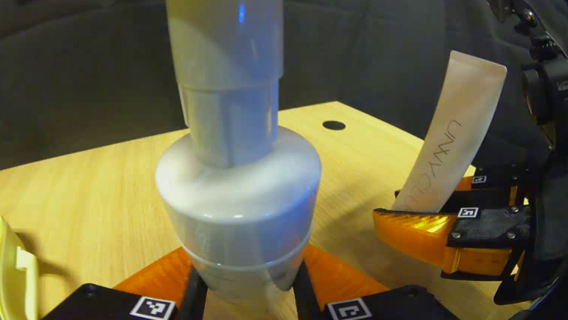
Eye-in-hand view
[request] Pick the farther one: the wooden table seen at x=103, y=198 or the white pump bottle seen at x=238, y=198.
[reply] wooden table
[request] Pick the farther one: the spot at pixel x=310, y=162 or the spot at pixel x=376, y=271.
[reply] spot at pixel x=376, y=271
[request] Pick the farther one: the tube seen at x=454, y=138 or the spot at pixel x=406, y=134.
[reply] spot at pixel x=406, y=134
[request] Pick the farther one: the spot at pixel x=313, y=22 or the spot at pixel x=93, y=207.
[reply] spot at pixel x=313, y=22
